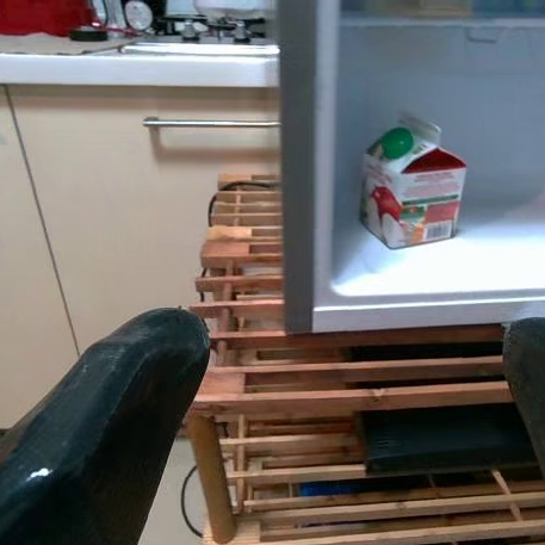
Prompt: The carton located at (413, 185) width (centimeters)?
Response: Approx. 8.9 cm.

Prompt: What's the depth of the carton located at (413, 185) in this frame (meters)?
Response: Approx. 0.411 m.

